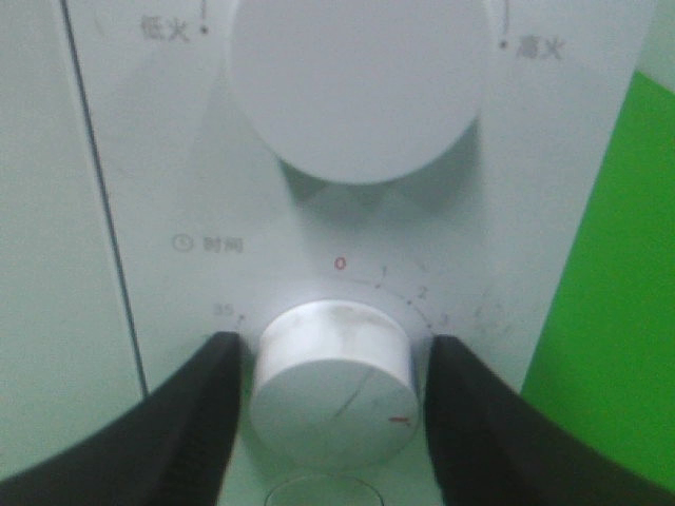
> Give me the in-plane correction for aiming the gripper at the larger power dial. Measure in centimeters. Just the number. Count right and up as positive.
[+0.2, +6.5]
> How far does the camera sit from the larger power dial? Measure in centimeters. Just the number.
7.3
